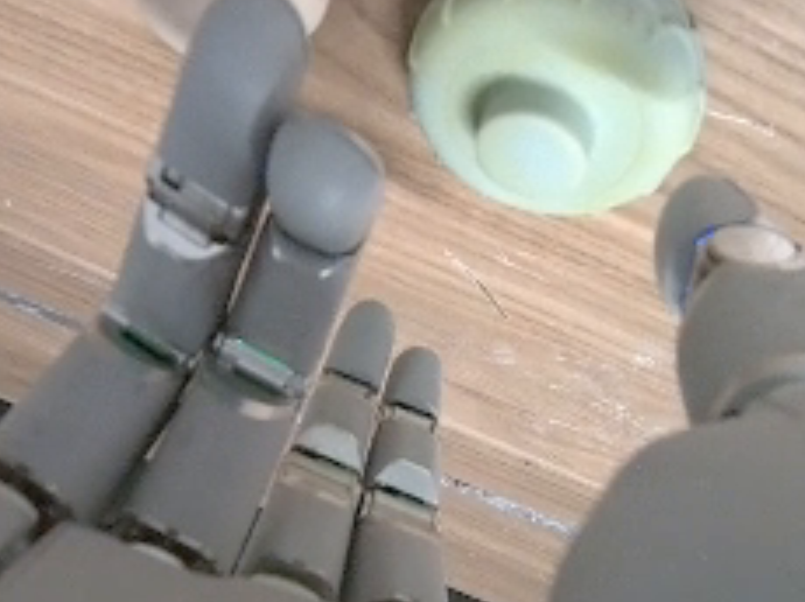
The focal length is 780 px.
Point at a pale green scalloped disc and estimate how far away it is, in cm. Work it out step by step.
Position in the image: (554, 75)
Endpoints: (407, 77), (705, 77)
Apparent size = 705 - 407 = 298 px
Actual size ≈ 6.1 cm
Depth = focal length * actual size / apparent size = 780 * 6.1 / 298 = 16.0 cm
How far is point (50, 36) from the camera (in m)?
0.23
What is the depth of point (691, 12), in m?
0.16
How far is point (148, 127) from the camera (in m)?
0.26
